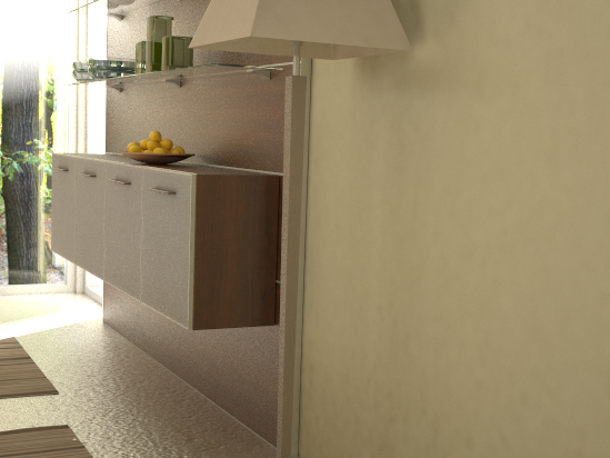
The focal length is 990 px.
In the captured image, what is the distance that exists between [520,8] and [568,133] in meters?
0.38

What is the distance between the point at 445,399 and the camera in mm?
2772

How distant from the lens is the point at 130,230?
14.1ft

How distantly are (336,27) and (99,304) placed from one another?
4.47m

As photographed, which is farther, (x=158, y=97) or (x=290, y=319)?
(x=158, y=97)

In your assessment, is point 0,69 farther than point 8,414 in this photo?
Yes

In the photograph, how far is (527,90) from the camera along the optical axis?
2.43m

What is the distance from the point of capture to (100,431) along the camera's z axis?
3.92 metres

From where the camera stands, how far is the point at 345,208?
10.9 feet

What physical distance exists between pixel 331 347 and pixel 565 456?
4.04 ft

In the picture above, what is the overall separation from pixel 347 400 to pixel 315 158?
86cm

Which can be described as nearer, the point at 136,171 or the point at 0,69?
the point at 136,171

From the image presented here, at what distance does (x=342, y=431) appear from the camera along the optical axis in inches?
132

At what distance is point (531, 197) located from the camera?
7.92 ft

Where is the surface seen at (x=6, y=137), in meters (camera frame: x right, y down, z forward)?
(-2.06, -0.63, 6.95)

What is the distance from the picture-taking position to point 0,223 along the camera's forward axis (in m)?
6.99

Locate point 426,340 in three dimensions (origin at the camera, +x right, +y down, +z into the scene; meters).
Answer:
(0.35, 0.33, 2.86)

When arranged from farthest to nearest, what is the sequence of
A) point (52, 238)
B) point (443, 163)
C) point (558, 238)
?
1. point (52, 238)
2. point (443, 163)
3. point (558, 238)

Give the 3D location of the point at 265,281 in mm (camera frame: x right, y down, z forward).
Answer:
(-149, 199, 3717)

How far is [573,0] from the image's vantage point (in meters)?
2.27

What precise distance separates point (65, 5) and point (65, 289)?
2014mm

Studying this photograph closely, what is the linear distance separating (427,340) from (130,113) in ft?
10.3

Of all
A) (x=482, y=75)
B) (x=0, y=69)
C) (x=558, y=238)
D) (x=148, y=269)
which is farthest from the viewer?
(x=0, y=69)
